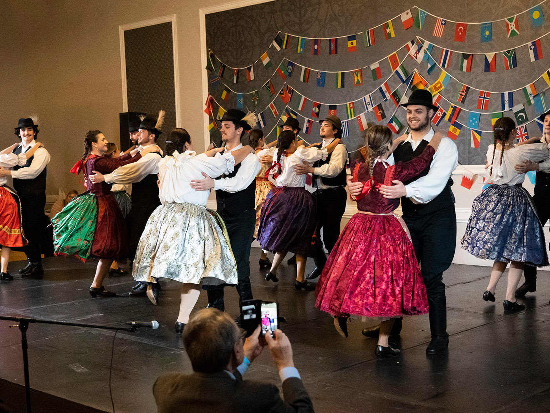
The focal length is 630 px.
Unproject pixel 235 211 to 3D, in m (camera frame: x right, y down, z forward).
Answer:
(-0.25, 0.03, 4.00)

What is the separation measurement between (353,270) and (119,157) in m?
2.69

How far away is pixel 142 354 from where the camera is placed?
11.4 feet

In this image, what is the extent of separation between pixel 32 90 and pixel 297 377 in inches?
410

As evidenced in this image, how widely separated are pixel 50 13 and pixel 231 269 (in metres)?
8.16

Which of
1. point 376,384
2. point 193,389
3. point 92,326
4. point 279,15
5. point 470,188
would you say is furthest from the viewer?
point 279,15

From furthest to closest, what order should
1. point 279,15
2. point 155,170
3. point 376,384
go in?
point 279,15
point 155,170
point 376,384

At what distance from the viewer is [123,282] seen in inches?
229

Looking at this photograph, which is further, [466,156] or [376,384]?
[466,156]

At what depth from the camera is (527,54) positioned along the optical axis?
18.8ft

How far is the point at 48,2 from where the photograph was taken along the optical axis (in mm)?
10364

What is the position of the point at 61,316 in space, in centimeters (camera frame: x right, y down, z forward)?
(-151, 77, 449)

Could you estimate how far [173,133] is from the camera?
153 inches

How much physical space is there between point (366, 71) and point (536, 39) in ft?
5.89

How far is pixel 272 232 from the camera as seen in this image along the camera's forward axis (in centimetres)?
529

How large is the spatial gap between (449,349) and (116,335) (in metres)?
1.97

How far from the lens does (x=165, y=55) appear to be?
349 inches

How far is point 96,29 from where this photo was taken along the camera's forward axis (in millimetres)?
9747

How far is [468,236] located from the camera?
15.0 ft

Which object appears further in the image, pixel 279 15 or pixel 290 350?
pixel 279 15

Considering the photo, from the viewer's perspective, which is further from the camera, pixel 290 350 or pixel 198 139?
pixel 198 139

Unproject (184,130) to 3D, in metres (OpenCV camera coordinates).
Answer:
(-0.57, -0.47, 3.96)

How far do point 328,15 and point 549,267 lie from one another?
360cm
